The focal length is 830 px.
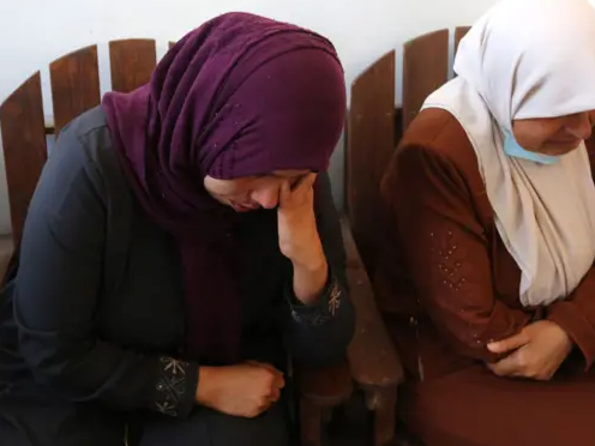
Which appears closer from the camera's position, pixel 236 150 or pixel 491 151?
pixel 236 150

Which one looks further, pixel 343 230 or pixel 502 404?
pixel 343 230

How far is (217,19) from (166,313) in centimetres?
45

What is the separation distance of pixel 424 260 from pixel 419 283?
2.0 inches

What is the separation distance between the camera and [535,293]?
1404 mm

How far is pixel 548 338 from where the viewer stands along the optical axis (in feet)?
4.50

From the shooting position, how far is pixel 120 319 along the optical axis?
1.24 m

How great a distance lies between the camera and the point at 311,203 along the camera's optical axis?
3.92 ft

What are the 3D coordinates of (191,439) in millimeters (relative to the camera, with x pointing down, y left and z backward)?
(320, 157, -1233)

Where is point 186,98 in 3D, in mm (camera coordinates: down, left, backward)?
(-153, 137, -1024)

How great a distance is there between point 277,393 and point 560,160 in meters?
0.62

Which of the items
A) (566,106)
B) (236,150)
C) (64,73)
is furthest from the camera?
(64,73)

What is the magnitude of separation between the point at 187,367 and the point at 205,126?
16.2 inches

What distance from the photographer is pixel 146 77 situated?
154cm

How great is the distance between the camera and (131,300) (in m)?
1.23

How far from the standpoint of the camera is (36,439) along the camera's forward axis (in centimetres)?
122

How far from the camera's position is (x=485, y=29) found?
1.30 metres

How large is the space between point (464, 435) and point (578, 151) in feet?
1.73

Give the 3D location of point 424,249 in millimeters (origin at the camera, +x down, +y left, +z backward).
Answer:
(44, -206, -1344)

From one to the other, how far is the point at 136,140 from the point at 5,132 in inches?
19.5

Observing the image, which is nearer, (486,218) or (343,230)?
(486,218)

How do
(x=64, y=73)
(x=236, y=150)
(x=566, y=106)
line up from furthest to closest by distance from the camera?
1. (x=64, y=73)
2. (x=566, y=106)
3. (x=236, y=150)

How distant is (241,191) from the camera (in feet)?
3.53
